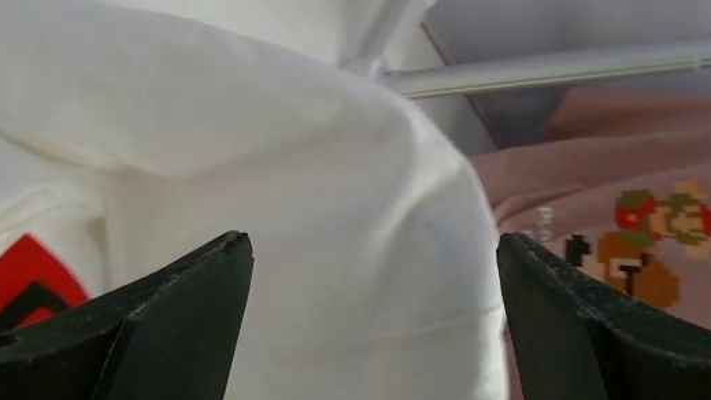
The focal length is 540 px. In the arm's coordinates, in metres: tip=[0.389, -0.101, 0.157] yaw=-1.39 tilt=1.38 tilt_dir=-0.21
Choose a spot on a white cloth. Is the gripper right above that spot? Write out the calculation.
White cloth: pixel (121, 134)
Where the gripper would land: (155, 258)
Offset right in the image: about -0.031 m
Offset up in the image: about 0.033 m
Image right, in the arm's axes = (cos(yaw), sin(yaw)) = (cos(-1.39), sin(-1.39)) = (0.180, -0.984)
Image up, in the arm's axes = (-sin(yaw), cos(yaw)) = (0.984, 0.180)
Move = offset right * image right + offset up * image up = -0.031 * (0.180, -0.984) + 0.033 * (0.984, 0.180) = (0.027, 0.036) m
Target = tip + move = (0.389, -0.101) + (0.027, 0.036) = (0.416, -0.065) m
Distance to move = sqrt(0.027^2 + 0.036^2) = 0.045 m
Lined up (within 0.02 m)? 0.045 >= 0.02, so no
